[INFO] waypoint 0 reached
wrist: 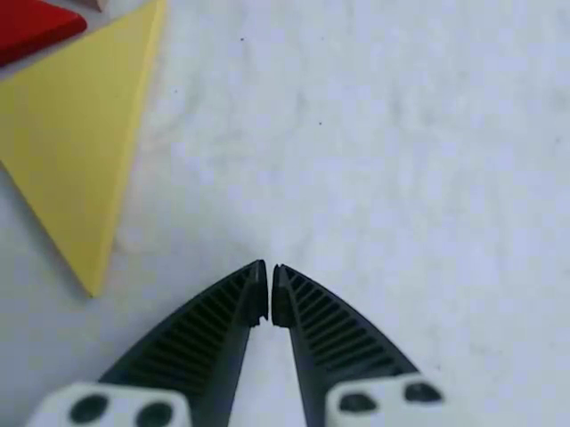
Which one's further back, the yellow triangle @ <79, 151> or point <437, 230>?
Point <437, 230>.

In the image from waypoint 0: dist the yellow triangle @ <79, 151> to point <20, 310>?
5.2 cm.

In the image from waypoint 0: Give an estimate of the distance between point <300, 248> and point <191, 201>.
4.1 cm.

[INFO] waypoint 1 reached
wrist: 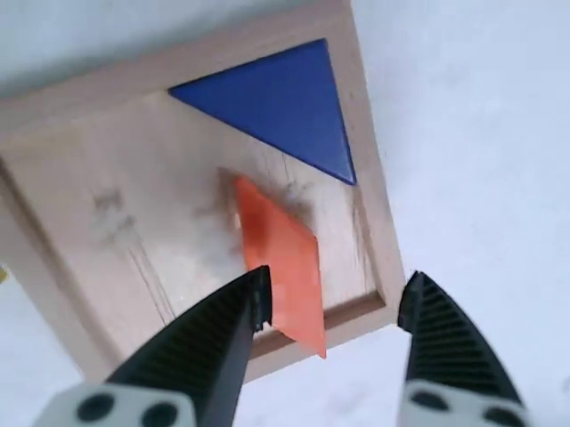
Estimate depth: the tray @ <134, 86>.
11.5 cm.

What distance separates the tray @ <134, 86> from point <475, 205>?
14.2 cm.

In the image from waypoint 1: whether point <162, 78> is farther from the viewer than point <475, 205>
No.

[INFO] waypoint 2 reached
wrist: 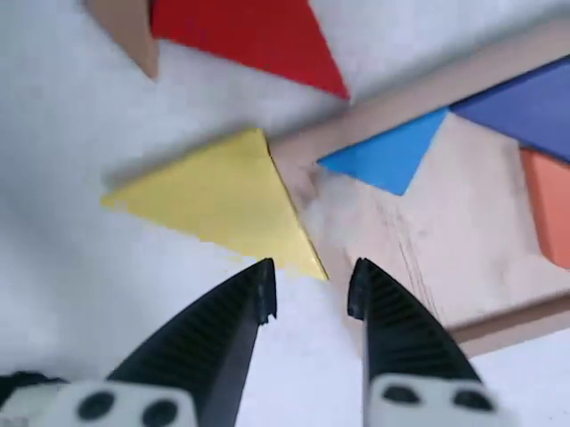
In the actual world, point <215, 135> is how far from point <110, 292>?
8.7 cm.

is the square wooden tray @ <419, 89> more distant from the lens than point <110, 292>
No.

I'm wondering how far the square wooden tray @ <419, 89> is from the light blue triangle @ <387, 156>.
2.4 cm.

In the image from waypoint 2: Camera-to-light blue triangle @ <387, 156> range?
14.4 cm.

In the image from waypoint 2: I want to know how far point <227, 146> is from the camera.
14.2 cm.

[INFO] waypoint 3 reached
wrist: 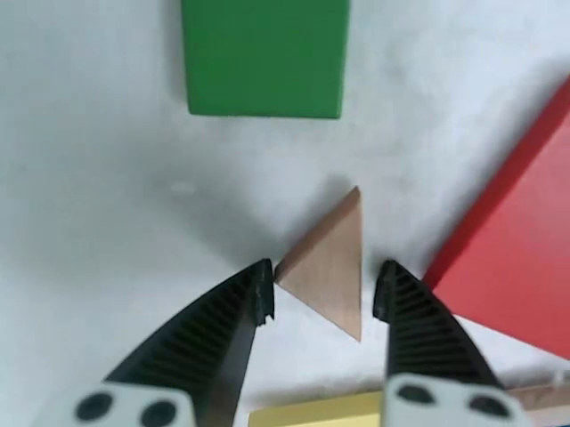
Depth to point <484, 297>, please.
11.7 cm.

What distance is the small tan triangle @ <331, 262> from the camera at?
11.4 cm.

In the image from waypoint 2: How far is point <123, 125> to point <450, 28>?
11.9 cm.

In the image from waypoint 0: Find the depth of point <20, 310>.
12.4 cm.

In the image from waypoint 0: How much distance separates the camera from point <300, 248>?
14.1 cm.

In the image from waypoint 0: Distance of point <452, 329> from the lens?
15.0 cm.

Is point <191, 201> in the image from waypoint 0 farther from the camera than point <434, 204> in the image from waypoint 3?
Yes.

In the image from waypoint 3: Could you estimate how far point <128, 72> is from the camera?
9.9 cm.

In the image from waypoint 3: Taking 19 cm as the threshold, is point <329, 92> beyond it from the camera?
No.

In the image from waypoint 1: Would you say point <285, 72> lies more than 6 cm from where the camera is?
Yes.

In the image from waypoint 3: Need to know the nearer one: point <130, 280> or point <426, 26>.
Point <426, 26>.

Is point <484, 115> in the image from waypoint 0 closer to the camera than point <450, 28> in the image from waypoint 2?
No.

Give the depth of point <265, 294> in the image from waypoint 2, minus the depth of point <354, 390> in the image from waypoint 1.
-8.5 cm.

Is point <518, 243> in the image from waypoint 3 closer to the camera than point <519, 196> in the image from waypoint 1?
Yes.

